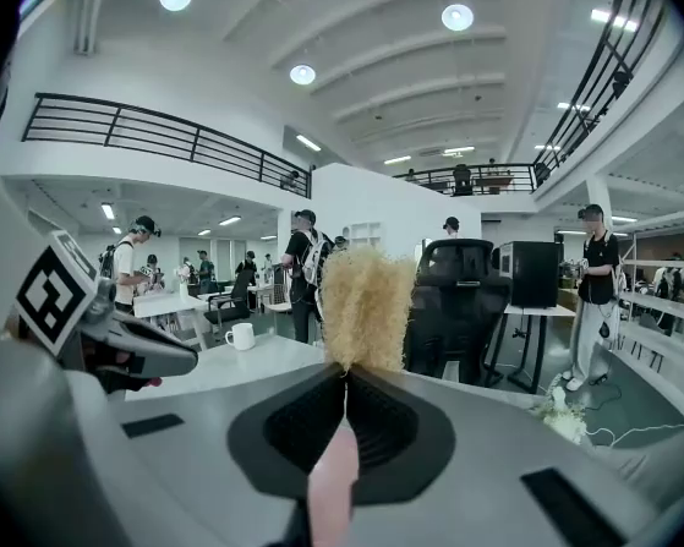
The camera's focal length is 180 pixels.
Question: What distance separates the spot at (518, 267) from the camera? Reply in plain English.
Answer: Looking through the camera, the spot at (518, 267) is about 0.99 m away.

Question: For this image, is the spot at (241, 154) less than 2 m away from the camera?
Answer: No.

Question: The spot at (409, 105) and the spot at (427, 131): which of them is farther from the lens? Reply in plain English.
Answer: Of the spot at (409, 105) and the spot at (427, 131), the one farther from the camera is the spot at (427, 131).

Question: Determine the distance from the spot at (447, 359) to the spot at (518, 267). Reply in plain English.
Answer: Straight-line distance, the spot at (447, 359) to the spot at (518, 267): 0.94 m.

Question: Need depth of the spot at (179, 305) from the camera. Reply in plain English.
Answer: From where the picture was taken, the spot at (179, 305) is about 1.15 m away.

